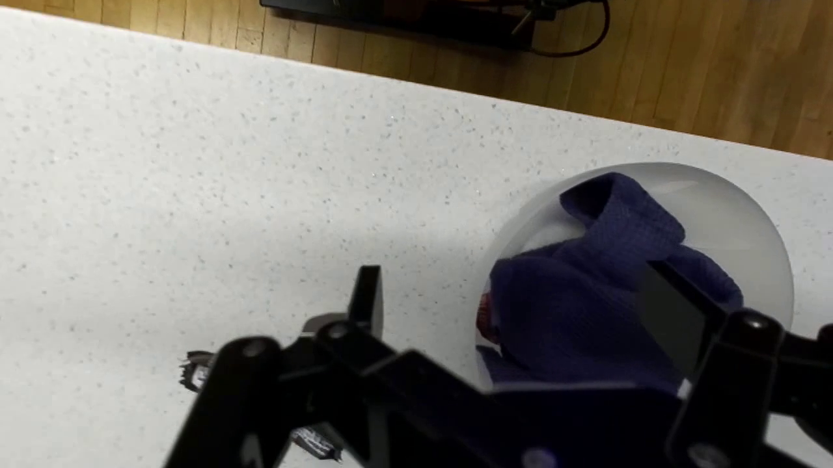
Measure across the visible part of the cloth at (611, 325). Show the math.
True size ≈ 13.5 cm
Endpoints: (532, 250), (677, 387)
Size in pixels = √((677 - 532)² + (387 - 250)²) = 199 px
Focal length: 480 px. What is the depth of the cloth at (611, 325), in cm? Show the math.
Depth = focal length × true size / size in pixels = 480 × 13.5 / 199 = 32.6 cm
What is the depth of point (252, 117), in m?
0.322
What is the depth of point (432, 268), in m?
0.358
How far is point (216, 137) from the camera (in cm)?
32.2
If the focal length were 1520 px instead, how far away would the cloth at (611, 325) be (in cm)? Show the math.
Depth = focal length × true size / size in pixels = 1520 × 13.5 / 199 = 103.1 cm
